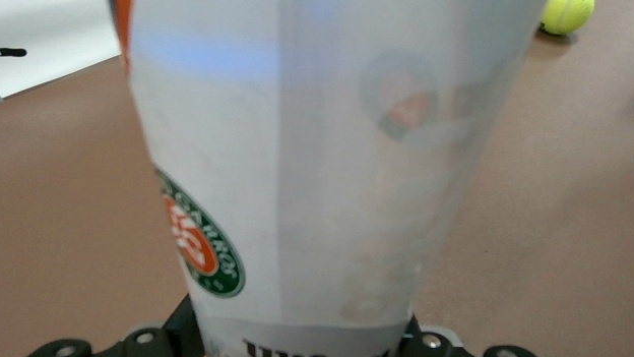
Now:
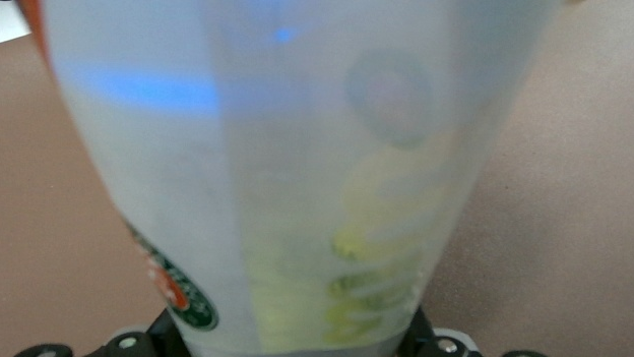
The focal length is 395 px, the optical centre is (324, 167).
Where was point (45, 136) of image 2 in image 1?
[56, 194]
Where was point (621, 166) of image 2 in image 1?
[591, 228]
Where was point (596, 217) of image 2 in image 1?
[567, 281]
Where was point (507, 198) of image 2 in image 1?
[486, 261]
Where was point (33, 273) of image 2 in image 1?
[47, 336]
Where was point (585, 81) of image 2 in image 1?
[562, 140]
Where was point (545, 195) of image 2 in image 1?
[521, 258]
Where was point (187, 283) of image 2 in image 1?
on the gripper
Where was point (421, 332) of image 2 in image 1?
on the gripper
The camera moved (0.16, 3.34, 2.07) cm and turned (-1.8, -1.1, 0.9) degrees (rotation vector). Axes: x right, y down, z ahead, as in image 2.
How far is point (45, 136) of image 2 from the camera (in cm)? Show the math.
In image 1: (56, 194)
Lens distortion: small
Corrected for the turn = (56, 194) rotated by (1.8, 1.1, -0.9) degrees = (68, 185)
Disparity in y = 185 − 136 = 49 px
Pixels from centre = 185 − 167 = 18 px
Depth = (focal length × move down − pixels from centre × move ahead) / disparity = (395 × 3.34 − 18 × 2.07) / 49 = (1319.3 − 37.26) / 49 = 1282.04 / 49 = 26.2 cm
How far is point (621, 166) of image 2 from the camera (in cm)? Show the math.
In image 1: (591, 228)
Lens distortion: small
Corrected for the turn = (591, 228) rotated by (1.8, 1.1, -0.9) degrees = (602, 212)
Disparity in y = 212 − 166 = 46 px
Pixels from centre = 212 − 167 = 45 px
Depth = (focal length × move down − pixels from centre × move ahead) / disparity = (395 × 3.34 − 45 × 2.07) / 46 = (1319.3 − 93.15) / 46 = 1226.15 / 46 = 26.7 cm
